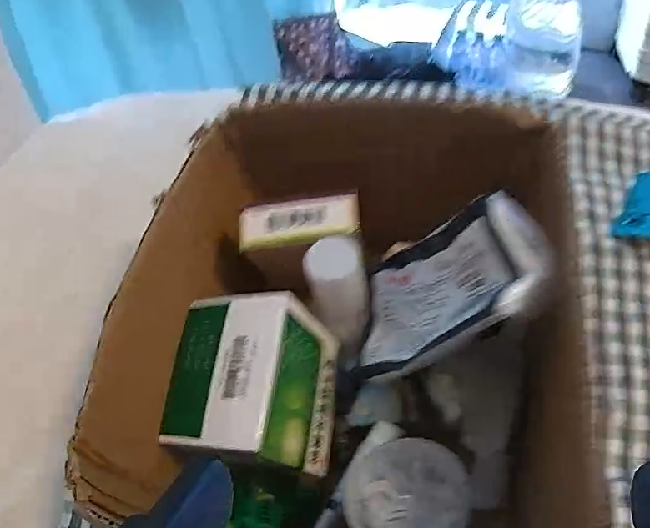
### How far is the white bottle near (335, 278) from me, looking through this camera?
~29.6 centimeters.

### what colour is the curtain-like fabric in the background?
Light blue.

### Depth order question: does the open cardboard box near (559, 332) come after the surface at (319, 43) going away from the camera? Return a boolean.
False

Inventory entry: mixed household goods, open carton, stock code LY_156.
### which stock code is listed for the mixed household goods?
The listed stock code is LY_156.

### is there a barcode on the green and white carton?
Yes, on the white panel.

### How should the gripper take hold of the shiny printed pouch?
Pinch it gently by an edge, since the soft packaging can crumple or slip.

